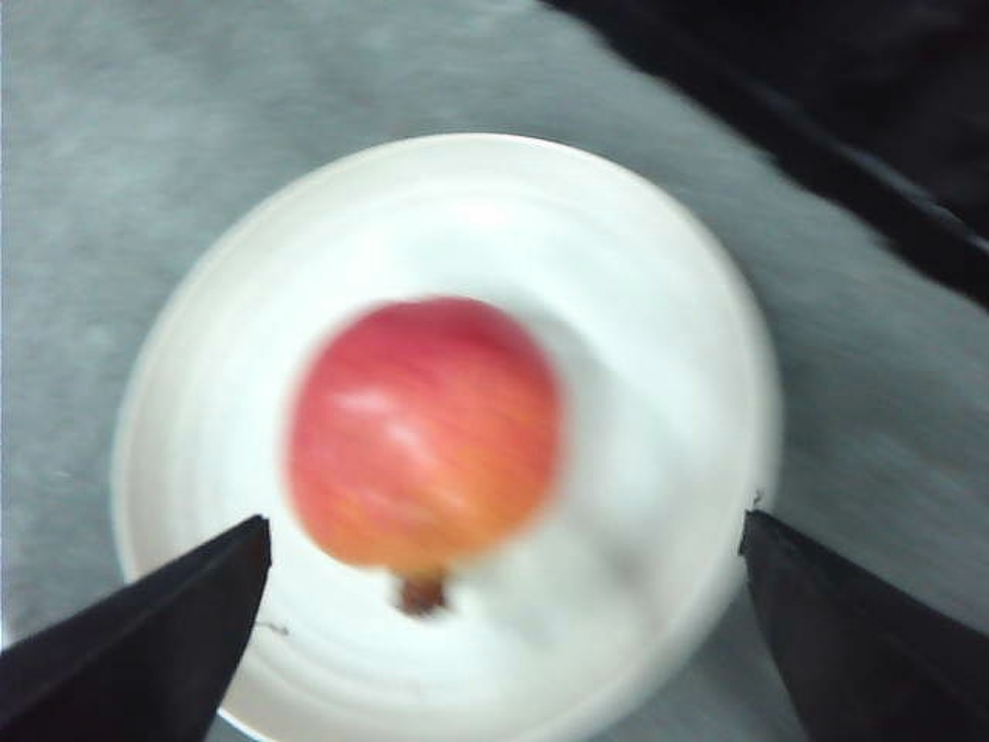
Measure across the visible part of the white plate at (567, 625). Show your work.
True size ≈ 21.3 cm
Edge pixels: (118, 438), (778, 438)
Apparent size = 778 - 118 = 660 px
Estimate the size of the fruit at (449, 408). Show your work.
True size ≈ 8.3 cm
Edge pixels: (316, 542), (526, 332)
Apparent size = √((526 - 316)² + (542 - 332)²) = 297 px
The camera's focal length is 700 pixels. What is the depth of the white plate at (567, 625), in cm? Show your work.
Depth = focal length · true size / apparent size = 700 · 21.3 / 660 = 22.6 cm
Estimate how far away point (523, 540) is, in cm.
22.0
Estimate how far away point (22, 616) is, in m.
0.242
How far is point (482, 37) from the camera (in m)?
0.287
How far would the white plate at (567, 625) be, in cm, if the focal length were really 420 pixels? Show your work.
Depth = focal length · true size / apparent size = 420 · 21.3 / 660 = 13.6 cm
